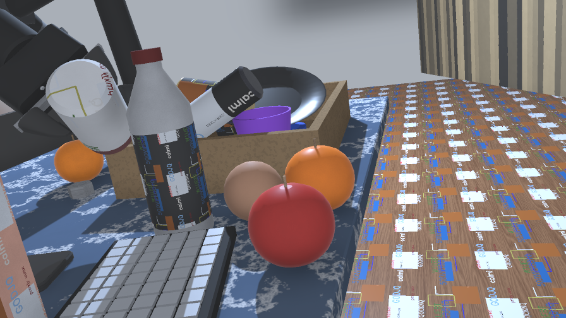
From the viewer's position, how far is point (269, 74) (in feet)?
3.011

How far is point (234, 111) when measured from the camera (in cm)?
65.4

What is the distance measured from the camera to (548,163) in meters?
2.196

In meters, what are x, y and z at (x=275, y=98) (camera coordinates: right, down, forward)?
(-0.013, -0.112, 0.865)

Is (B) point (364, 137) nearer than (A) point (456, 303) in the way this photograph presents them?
Yes

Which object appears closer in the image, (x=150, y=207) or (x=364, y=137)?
(x=150, y=207)

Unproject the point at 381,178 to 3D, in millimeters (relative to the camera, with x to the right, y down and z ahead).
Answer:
(487, 95, 2328)

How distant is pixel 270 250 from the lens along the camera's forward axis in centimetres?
39.1

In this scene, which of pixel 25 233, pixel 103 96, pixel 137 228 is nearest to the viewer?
pixel 103 96

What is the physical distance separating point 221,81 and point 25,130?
0.820ft

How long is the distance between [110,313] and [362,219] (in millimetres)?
296

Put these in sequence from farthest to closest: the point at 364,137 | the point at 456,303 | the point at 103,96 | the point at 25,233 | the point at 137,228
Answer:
the point at 456,303 → the point at 364,137 → the point at 25,233 → the point at 137,228 → the point at 103,96

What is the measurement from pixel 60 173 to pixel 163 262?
0.420 m

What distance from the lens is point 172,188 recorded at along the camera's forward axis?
48.5cm

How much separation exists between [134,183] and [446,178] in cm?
182.7

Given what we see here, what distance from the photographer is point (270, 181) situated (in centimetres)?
49.9

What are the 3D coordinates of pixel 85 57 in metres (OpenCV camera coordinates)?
(-0.226, -0.117, 0.542)

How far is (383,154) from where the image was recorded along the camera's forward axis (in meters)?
2.694

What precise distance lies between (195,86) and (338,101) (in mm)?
236

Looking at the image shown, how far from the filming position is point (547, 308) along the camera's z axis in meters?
1.230

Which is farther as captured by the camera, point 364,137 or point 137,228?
point 364,137

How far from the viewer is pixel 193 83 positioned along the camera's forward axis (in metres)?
0.764

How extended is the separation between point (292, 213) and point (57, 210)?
428 mm
